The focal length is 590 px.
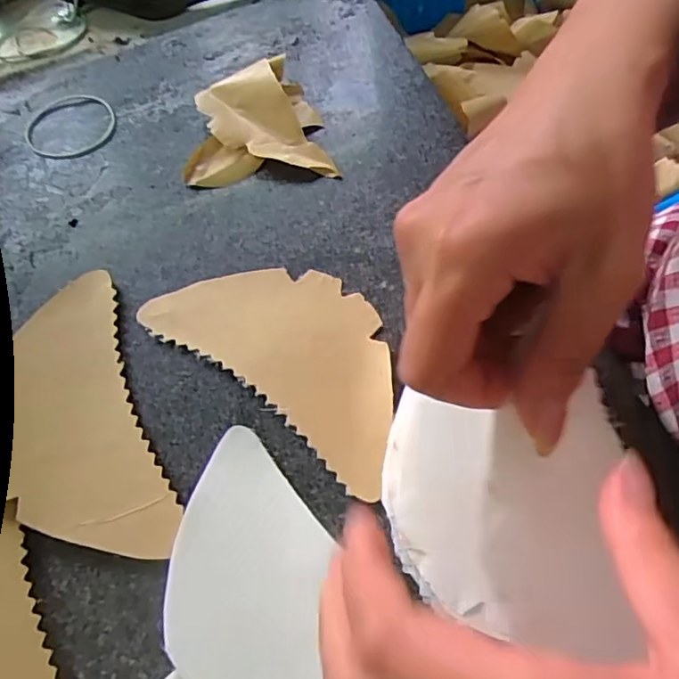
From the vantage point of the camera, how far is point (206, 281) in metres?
0.314

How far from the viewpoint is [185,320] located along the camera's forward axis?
0.301 meters

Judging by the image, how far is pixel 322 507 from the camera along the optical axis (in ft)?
0.861

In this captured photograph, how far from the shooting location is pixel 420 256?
19.0cm

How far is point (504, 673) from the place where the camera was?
13.2 centimetres

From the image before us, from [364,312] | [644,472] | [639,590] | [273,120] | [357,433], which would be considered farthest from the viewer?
[273,120]

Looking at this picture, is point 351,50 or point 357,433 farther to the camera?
point 351,50

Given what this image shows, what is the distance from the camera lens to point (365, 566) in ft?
0.535

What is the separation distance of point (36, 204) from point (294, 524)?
23.9 cm

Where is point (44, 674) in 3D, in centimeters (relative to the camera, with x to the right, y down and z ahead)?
(-11.7, 13.2, 23.3)

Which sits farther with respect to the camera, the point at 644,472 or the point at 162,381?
the point at 162,381

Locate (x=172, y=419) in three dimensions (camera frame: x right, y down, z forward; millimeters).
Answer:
(-80, 38, 284)

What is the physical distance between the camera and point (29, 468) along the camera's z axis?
263mm

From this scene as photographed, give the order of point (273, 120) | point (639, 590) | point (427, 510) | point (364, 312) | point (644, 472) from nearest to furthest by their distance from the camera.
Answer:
1. point (639, 590)
2. point (644, 472)
3. point (427, 510)
4. point (364, 312)
5. point (273, 120)

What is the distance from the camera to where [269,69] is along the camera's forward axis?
35.8 centimetres

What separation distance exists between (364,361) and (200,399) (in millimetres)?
82

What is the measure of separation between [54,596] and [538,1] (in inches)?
30.56

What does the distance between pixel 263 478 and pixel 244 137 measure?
199 mm

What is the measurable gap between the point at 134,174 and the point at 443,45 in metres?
0.381

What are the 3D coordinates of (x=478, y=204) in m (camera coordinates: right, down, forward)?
(0.042, -0.041, 0.180)

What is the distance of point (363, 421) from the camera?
27.4 centimetres

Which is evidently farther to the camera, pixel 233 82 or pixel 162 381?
pixel 233 82
